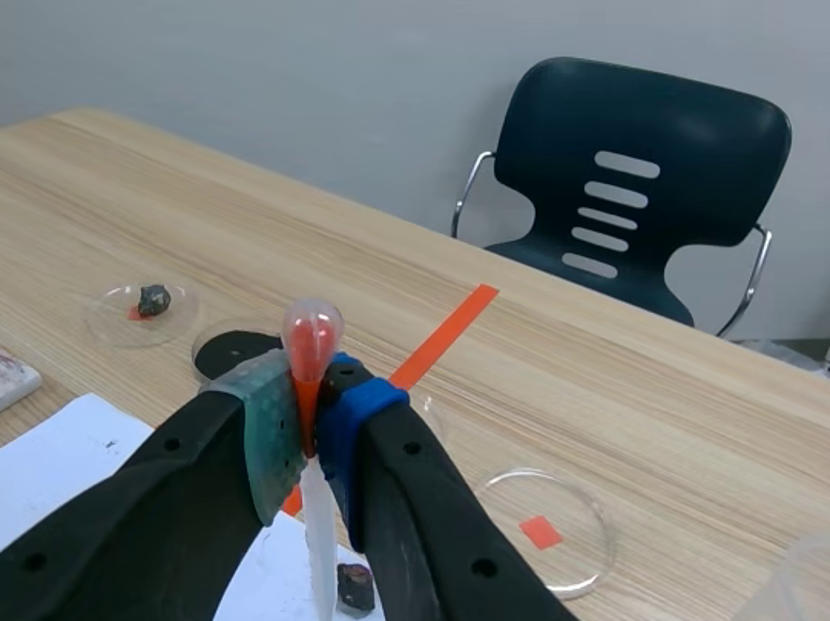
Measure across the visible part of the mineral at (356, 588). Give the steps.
Physical span ≈ 2.7 cm
Edge pixels: (356, 565), (356, 615)
Apparent span = 615 - 565 = 50 px
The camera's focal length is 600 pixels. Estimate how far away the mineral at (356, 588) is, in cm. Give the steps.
Depth = focal length × physical span / apparent span = 600 × 2.7 / 50 = 32.4 cm
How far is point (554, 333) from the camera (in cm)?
53.9
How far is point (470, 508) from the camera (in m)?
0.074
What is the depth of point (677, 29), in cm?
111.2
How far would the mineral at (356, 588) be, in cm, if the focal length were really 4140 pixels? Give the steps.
Depth = focal length × physical span / apparent span = 4140 × 2.7 / 50 = 223.6 cm
